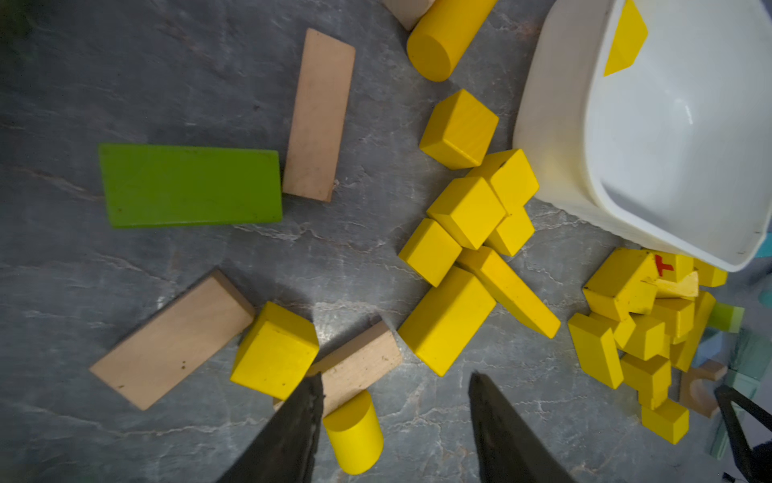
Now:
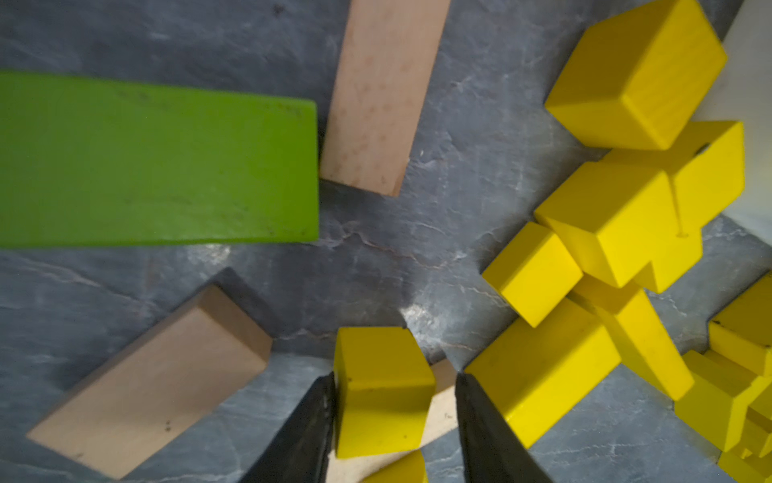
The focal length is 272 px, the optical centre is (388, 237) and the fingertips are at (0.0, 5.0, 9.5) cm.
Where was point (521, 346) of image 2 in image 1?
[429, 303]
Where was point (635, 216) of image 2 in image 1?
[472, 203]
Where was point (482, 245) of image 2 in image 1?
[395, 235]
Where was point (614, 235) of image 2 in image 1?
[462, 214]
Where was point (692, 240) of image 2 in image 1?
[519, 218]
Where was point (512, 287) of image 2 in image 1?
[413, 257]
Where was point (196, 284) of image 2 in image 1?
[204, 268]
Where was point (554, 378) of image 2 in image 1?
[448, 316]
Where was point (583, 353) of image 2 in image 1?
[465, 296]
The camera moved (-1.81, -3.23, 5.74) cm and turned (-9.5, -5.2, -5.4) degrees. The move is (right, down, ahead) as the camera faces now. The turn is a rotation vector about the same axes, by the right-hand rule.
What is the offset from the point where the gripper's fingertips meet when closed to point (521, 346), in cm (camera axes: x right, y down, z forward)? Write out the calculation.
In image 1: (429, 303)
Lens distortion: small
With the camera's turn undone = (429, 303) rotated by (9.5, 5.2, 5.4) degrees = (449, 262)
Shift in y = 262 - 346 = -84 px
Pixels from centre = 262 - 237 = 25 px
Depth = (focal length * move down - pixels from centre * move ahead) / shift = (272 * (-3.23) - 25 * 5.74) / (-84) = (-878.56 - 143.5) / (-84) = -1022.06 / (-84) = 12.2 cm
Right of the camera ≈ 5.9 cm
Down from the camera ≈ 4.6 cm
Offset = (right, down, depth) - fingertips = (5.9, 4.6, 12.2) - (0.0, 5.0, 9.5) = (5.9, -0.4, 2.7) cm
Between the fingers? no
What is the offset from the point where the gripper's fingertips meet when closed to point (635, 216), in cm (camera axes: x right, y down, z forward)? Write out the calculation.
In image 1: (472, 203)
Lens distortion: small
With the camera's turn undone = (472, 203) rotated by (9.5, 5.2, 5.4) degrees = (509, 164)
Shift in x = 509 - 635 = -126 px
Pixels from centre = 509 - 388 = 121 px
Depth = (focal length * move right - pixels from centre * move ahead) / shift = (272 * (-1.81) - 121 * 5.74) / (-126) = (-492.32 - 694.54) / (-126) = -1186.86 / (-126) = 9.4 cm
Right of the camera = (x - centre x) * depth / focal length = (635 - 388) * 9.4 / 272 = 8.5 cm
Down from the camera = (y - centre y) * depth / focal length = (216 - 237) * 9.4 / 272 = -0.7 cm
Offset = (right, down, depth) - fingertips = (8.5, -0.7, 9.4) - (0.0, 5.0, 9.5) = (8.5, -5.7, -0.1) cm
Between the fingers? no
